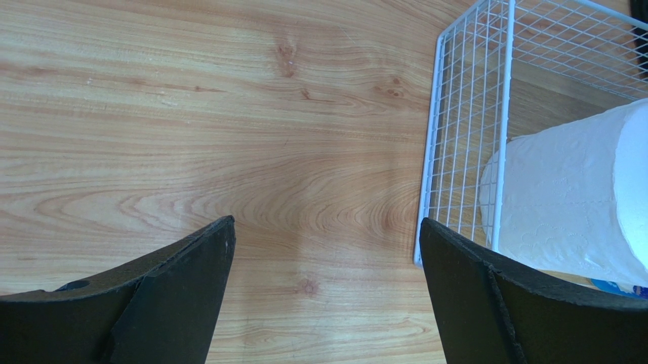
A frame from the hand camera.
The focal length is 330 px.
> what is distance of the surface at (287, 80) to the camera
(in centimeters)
The surface at (287, 80) sits about 24.5 centimeters away.
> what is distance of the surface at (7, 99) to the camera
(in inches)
Somewhere near 7.7 inches.
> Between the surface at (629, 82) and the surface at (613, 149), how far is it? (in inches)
Around 9.6 inches.
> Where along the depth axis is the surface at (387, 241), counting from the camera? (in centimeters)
Somewhere near 25.5 centimeters.
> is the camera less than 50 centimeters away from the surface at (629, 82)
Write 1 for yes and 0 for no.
1
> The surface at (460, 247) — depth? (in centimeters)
The camera is 10.6 centimeters from the surface at (460, 247).
